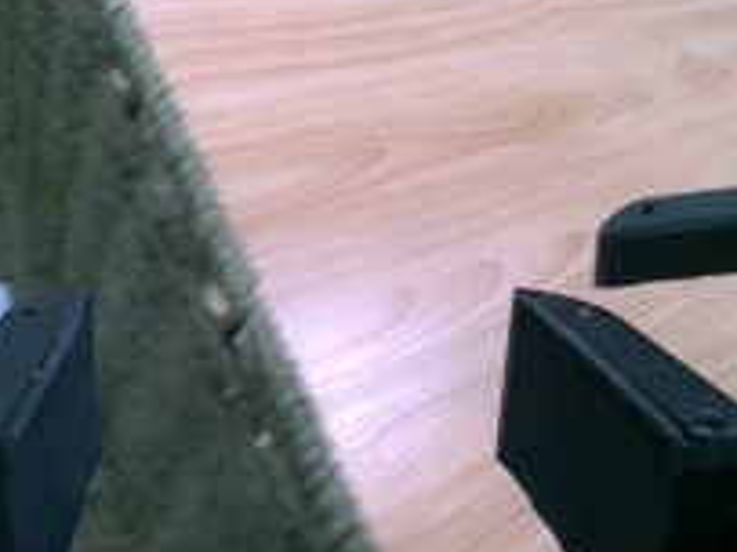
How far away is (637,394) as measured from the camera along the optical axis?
0.080 meters

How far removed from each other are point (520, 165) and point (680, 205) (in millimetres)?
177

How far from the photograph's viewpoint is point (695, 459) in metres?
0.074

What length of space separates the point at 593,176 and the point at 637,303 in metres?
0.064

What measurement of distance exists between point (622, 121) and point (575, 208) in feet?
0.231

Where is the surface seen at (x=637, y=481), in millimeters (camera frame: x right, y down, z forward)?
(25, 19, 79)

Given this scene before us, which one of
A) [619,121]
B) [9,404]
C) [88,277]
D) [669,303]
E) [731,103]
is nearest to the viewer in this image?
[9,404]

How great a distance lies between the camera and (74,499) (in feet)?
0.278

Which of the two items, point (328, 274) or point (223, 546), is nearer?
point (223, 546)

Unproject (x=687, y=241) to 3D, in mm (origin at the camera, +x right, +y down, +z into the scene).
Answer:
(67, -7, 184)

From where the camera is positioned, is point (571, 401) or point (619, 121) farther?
point (619, 121)

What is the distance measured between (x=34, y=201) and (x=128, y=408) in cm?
8.7

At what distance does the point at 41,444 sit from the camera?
0.074 m

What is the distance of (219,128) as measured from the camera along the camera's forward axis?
30.5cm

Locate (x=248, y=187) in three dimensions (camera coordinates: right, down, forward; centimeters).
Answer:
(-4.6, -3.4, 29.6)

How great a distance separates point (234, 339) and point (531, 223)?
229 mm

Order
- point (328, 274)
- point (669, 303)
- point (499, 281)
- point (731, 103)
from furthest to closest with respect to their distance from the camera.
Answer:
point (731, 103) > point (669, 303) > point (499, 281) > point (328, 274)

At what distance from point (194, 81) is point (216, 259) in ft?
0.656

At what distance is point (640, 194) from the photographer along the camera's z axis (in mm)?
379

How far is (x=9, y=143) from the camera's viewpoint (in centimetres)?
25.6

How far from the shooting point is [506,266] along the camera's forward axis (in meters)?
0.324

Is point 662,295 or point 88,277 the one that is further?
point 662,295

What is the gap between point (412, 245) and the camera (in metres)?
0.311
